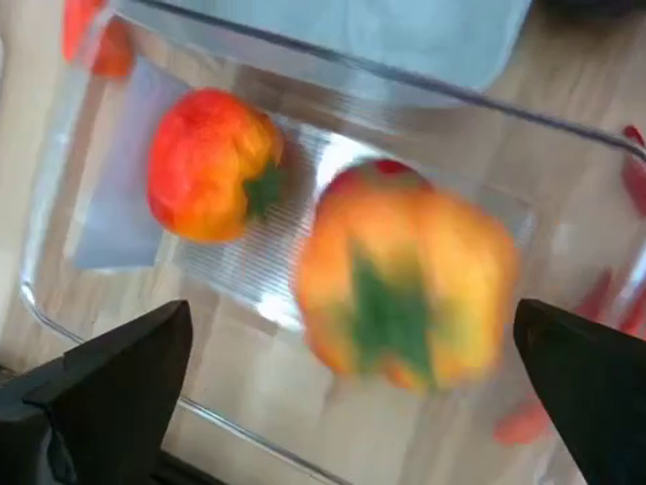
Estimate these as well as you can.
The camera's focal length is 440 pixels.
**Checking: how far is the surface at (358,328) from my camera right now? Report lengths in cm. A rough figure will do. Answer in JSON.**
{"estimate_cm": 15}

**Depth-wise, the surface at (643,100) or the surface at (218,454): which comes first? Answer in JSON.**
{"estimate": "surface at (643,100)"}

**how about the surface at (520,165), is it farther than 14 centimetres from the camera
Answer in JSON.**
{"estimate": true}

**Determine whether the surface at (220,200) is located at a distance greater than 9.9 centimetres from the camera. Answer in JSON.**
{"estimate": true}

**What is the direct line distance between the surface at (520,165) and the surface at (643,100)? Report lengths in cm. A rough figure will do. Answer in JSON.**
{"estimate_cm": 7}

**Which is at a greater distance from the camera, the surface at (151,279) or the surface at (545,330)? Answer in JSON.**
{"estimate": "surface at (151,279)"}

